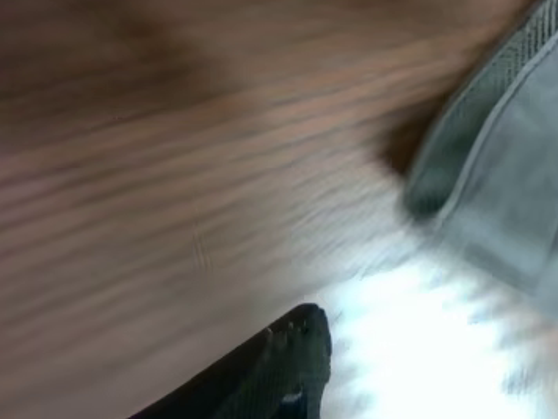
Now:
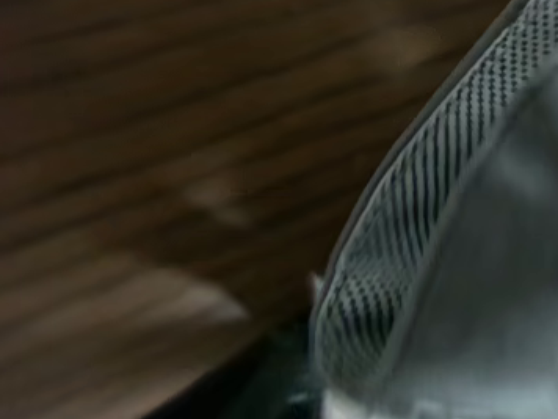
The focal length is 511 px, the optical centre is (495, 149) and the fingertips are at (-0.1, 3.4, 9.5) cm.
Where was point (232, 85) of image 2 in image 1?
[364, 55]
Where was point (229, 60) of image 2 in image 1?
[363, 40]
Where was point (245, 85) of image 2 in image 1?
[370, 55]
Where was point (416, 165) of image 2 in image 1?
[464, 111]
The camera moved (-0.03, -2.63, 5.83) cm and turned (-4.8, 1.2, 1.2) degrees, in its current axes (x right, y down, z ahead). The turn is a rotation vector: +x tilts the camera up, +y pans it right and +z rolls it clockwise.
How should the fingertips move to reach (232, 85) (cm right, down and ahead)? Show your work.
Match in image 1: (364, 55)
Lens distortion: small
Corrected for the turn = (364, 55) rotated by (4.8, -1.2, -1.2) degrees = (347, 12)
Disparity in x = 347 - 232 = 115 px
Pixels from centre = 347 - 495 = -148 px
Depth = (focal length · move right - pixels from centre · move ahead) / disparity = (511 · (-0.03) - (-148) · 5.83) / 115 = (-15.33 - (-862.84)) / 115 = 847.51 / 115 = 7.4 cm
Right of the camera = (x - centre x) · depth / focal length = (232 - 495) · 7.4 / 511 = -3.8 cm
Down from the camera = (y - centre y) · depth / focal length = (85 - 149) · 7.4 / 511 = -0.9 cm
Offset = (right, down, depth) - fingertips = (-3.8, -0.9, 7.4) - (-0.1, 3.4, 9.5) = (-3.7, -4.3, -2.1) cm
Is that point where the fingertips would close? no
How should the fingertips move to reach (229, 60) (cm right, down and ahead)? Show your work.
Match in image 1: (363, 40)
Lens distortion: small
Corrected for the turn = (363, 40) rotated by (4.8, -1.2, -1.2) degrees = (346, -3)
Disparity in x = 346 - 229 = 117 px
Pixels from centre = 346 - 495 = -149 px
Depth = (focal length · move right - pixels from centre · move ahead) / disparity = (511 · (-0.03) - (-149) · 5.83) / 117 = (-15.33 - (-868.67)) / 117 = 853.34 / 117 = 7.3 cm
Right of the camera = (x - centre x) · depth / focal length = (229 - 495) · 7.3 / 511 = -3.8 cm
Down from the camera = (y - centre y) · depth / focal length = (60 - 149) · 7.3 / 511 = -1.3 cm
Offset = (right, down, depth) - fingertips = (-3.8, -1.3, 7.3) - (-0.1, 3.4, 9.5) = (-3.7, -4.7, -2.2) cm
Is that point where the fingertips would close? no
